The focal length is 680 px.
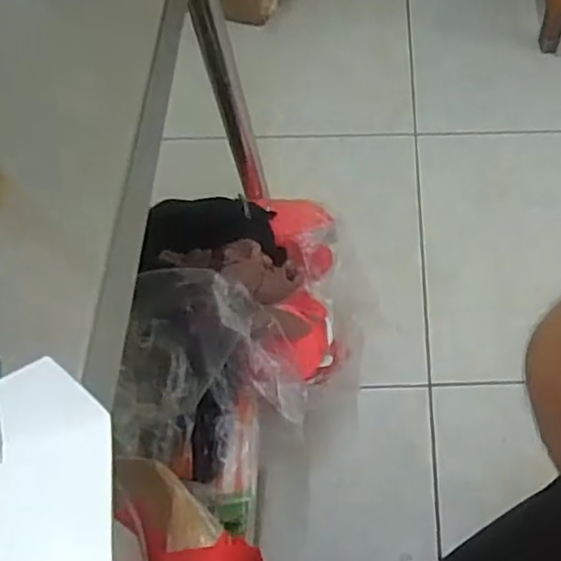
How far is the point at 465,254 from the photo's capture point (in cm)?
147.0

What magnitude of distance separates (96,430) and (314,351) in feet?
2.021

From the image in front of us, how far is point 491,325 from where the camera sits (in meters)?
1.246

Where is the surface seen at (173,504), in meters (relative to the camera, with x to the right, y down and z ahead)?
(-0.083, 0.181, 0.572)

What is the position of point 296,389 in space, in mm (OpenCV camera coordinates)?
(22, 127, 800)

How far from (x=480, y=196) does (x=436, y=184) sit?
4.09 inches

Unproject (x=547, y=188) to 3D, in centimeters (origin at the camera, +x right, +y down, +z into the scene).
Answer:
(60.9, -21.0, 148.8)

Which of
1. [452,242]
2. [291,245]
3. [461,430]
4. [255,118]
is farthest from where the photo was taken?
[255,118]

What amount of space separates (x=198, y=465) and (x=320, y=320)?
0.809 ft

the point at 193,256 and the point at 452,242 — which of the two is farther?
the point at 452,242

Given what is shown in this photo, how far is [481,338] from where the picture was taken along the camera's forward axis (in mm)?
1231

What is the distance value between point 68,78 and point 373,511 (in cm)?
73.1

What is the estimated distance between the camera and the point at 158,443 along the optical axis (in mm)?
777

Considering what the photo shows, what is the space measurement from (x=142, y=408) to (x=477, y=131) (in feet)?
3.742

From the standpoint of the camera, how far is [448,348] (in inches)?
48.23

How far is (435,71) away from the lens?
167.8cm

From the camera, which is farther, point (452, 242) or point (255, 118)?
point (255, 118)

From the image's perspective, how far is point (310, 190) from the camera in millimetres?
1695

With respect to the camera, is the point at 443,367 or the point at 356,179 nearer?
the point at 443,367

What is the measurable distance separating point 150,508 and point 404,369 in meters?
0.738

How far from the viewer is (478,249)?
4.820 feet

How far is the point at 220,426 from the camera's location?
2.763 feet

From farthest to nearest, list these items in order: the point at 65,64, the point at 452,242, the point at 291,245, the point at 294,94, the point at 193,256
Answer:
the point at 294,94 > the point at 452,242 > the point at 291,245 > the point at 193,256 > the point at 65,64
